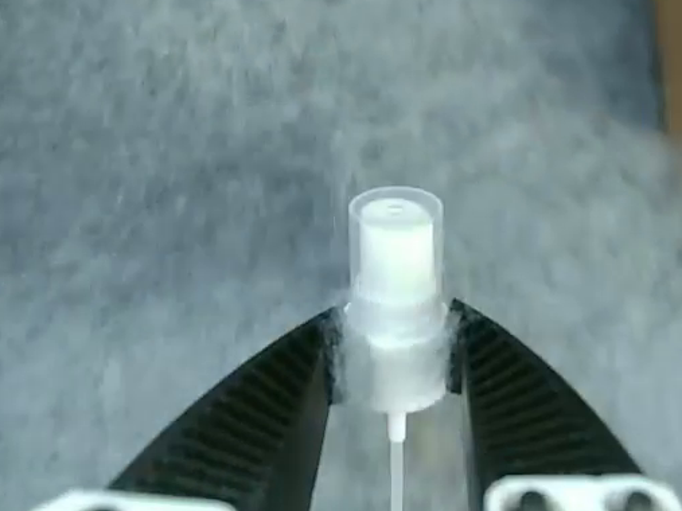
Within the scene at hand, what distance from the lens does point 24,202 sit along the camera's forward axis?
16.9cm

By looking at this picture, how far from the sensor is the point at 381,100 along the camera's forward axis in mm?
149

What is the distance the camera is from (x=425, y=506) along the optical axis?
0.557 ft

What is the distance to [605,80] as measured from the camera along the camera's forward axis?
0.462 ft

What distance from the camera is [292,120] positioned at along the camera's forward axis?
0.504ft

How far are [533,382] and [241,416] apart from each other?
49 mm

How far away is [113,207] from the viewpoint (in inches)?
6.50

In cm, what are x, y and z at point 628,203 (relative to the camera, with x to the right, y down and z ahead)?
(7.0, -1.3, 14.6)

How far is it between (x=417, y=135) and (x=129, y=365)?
0.332 feet

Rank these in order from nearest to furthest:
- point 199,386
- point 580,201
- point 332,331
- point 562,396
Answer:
point 562,396 → point 332,331 → point 580,201 → point 199,386

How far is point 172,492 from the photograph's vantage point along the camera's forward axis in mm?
83

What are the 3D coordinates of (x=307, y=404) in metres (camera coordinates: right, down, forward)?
(-0.006, 0.026, 0.107)

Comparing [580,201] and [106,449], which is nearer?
[580,201]

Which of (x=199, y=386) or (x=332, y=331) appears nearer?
(x=332, y=331)

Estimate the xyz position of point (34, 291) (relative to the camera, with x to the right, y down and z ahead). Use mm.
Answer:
(-85, 10, 173)

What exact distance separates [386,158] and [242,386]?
7.1cm

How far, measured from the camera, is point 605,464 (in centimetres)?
8.3

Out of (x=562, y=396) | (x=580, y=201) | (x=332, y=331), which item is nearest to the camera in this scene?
(x=562, y=396)

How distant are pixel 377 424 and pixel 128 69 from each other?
0.114 metres

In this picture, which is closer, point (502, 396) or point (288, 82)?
point (502, 396)

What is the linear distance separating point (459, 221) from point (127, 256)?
89 mm

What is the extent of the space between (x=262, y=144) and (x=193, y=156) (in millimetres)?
19

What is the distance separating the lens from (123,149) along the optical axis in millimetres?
162
